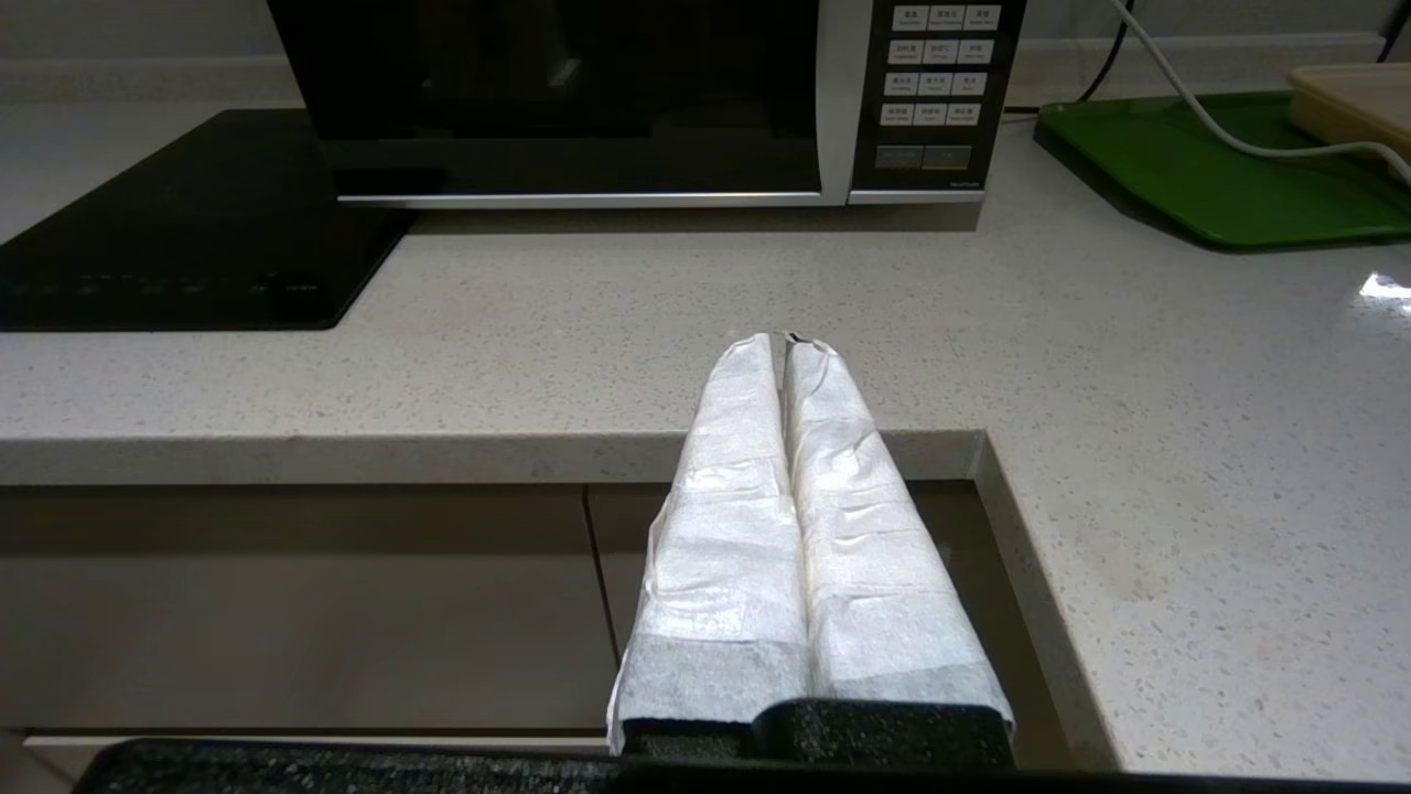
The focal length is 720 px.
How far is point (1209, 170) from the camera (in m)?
0.611
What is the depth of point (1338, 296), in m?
0.473
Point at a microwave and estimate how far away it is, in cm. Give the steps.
Position in the image: (617, 100)
Endpoints: (305, 104), (1002, 104)
Apparent size = 1002 - 305 = 697 px
True size: about 48.1 cm
Distance = focal length * true size / apparent size = 720 * 48.1 / 697 = 49.7 cm
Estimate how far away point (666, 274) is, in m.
0.511
